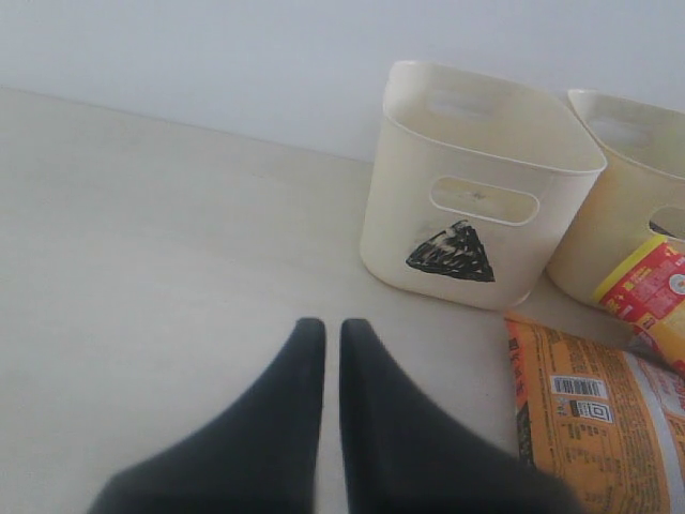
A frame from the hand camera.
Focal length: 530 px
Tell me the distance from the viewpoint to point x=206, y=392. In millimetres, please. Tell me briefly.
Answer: Along the camera's viewing axis, point x=206, y=392 is 340 mm out.
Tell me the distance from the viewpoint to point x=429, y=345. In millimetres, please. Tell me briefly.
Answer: Along the camera's viewing axis, point x=429, y=345 is 415 mm out.
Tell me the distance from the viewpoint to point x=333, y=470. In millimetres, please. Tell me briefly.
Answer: Along the camera's viewing axis, point x=333, y=470 is 311 mm out.
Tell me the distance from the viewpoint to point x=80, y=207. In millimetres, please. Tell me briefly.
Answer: Along the camera's viewing axis, point x=80, y=207 is 492 mm out.
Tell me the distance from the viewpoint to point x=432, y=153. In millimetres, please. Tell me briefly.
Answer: Along the camera's viewing axis, point x=432, y=153 is 380 mm out.
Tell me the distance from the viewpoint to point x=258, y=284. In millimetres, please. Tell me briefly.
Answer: Along the camera's viewing axis, point x=258, y=284 is 441 mm out.
